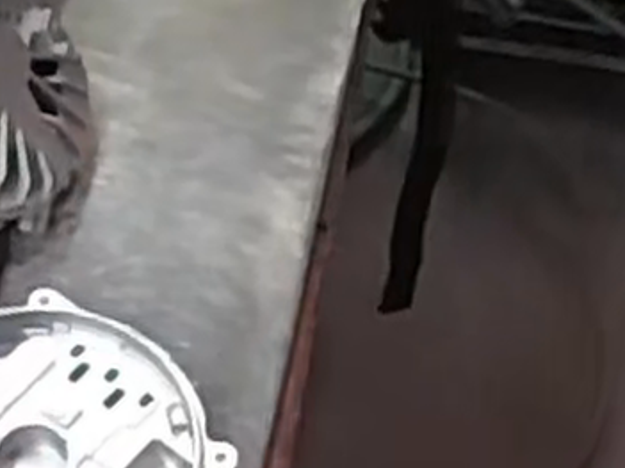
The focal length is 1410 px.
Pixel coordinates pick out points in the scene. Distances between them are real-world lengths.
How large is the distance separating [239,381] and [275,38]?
168 millimetres

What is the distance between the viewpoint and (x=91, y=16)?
1.919 ft

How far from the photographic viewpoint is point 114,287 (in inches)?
19.85

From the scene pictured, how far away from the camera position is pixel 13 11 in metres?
0.529

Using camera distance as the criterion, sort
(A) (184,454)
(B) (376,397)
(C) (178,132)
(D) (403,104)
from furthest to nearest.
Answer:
1. (B) (376,397)
2. (D) (403,104)
3. (C) (178,132)
4. (A) (184,454)

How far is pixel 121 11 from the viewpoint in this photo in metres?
0.592

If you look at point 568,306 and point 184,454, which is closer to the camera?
point 184,454

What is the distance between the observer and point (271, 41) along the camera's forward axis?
0.585 m

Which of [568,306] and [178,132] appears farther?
[568,306]

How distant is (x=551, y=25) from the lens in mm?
1576

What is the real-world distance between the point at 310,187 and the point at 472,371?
1.340 meters

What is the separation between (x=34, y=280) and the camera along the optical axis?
50.9 centimetres

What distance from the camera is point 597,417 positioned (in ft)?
6.260

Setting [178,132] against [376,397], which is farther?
[376,397]

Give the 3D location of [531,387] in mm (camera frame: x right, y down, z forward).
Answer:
(286, 201, 1877)

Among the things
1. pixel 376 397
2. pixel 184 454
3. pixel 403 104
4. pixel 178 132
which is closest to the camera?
pixel 184 454

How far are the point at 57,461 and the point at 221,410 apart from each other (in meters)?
0.057

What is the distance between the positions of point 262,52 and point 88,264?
0.126 metres

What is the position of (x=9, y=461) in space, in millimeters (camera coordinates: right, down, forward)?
(-98, 74, 451)

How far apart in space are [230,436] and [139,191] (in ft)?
0.380

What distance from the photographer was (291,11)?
0.600 m

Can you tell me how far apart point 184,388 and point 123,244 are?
0.241 feet

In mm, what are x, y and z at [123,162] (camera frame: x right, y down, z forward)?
(-73, -28, 544)
